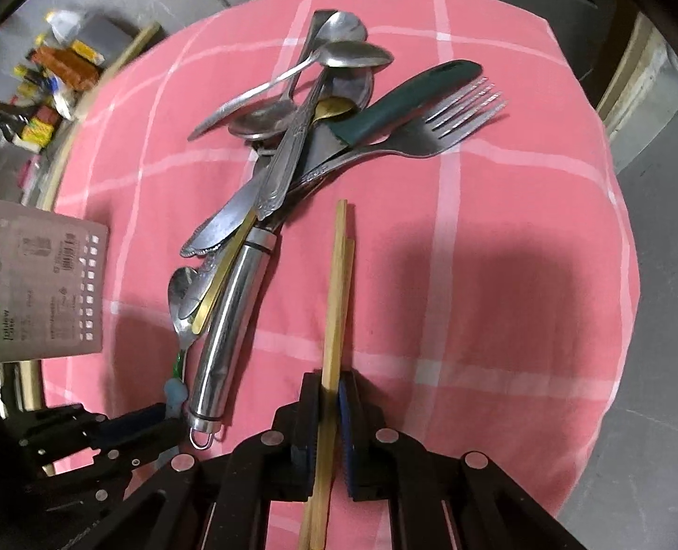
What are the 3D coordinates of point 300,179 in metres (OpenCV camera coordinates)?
(-0.017, -0.043, 0.124)

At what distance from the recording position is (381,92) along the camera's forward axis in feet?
0.410

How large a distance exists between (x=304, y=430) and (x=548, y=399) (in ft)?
0.311

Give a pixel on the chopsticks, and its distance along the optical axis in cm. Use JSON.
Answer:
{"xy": [337, 282], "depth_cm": 11.0}

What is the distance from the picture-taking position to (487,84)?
11.2 cm

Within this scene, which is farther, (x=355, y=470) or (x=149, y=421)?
(x=149, y=421)

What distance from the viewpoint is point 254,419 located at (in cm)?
11.4

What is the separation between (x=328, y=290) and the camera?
0.362 ft

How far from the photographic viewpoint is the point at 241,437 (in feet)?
0.377

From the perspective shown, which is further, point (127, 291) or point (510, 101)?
point (127, 291)

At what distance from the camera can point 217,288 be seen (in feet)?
0.396

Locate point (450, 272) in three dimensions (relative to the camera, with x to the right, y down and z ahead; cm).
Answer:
(4.2, -0.2, 10.3)

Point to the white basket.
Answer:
(36,282)

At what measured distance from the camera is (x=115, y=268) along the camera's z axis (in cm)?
16.1

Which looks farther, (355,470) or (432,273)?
(432,273)

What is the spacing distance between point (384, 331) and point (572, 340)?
80mm

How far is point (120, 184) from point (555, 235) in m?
0.277

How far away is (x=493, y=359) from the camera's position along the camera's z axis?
93mm
